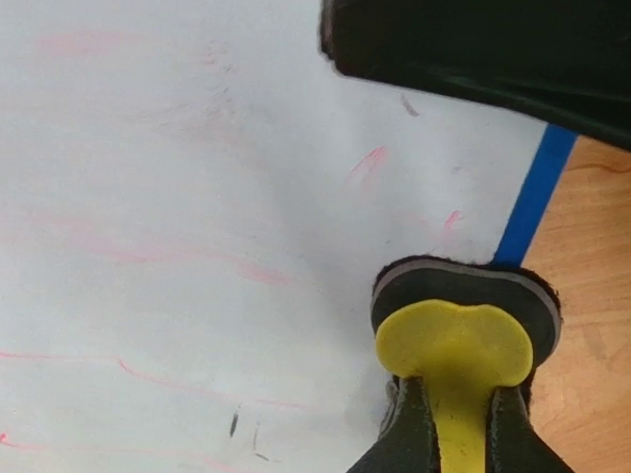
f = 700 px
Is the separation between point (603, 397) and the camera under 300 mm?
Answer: yes
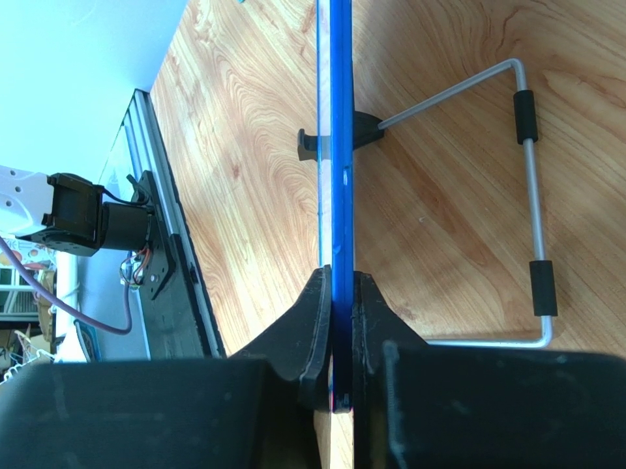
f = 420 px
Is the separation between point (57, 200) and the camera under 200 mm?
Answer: no
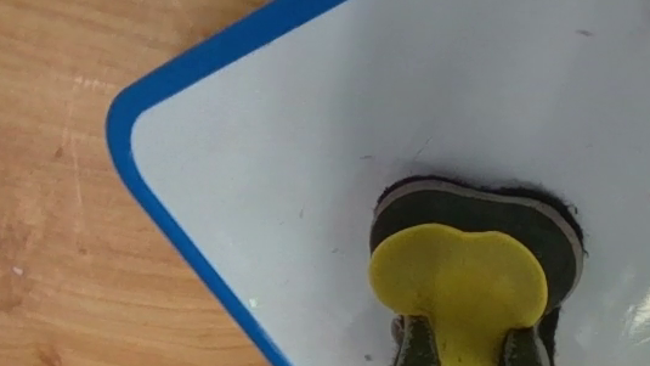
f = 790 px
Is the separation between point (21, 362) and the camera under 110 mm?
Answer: no
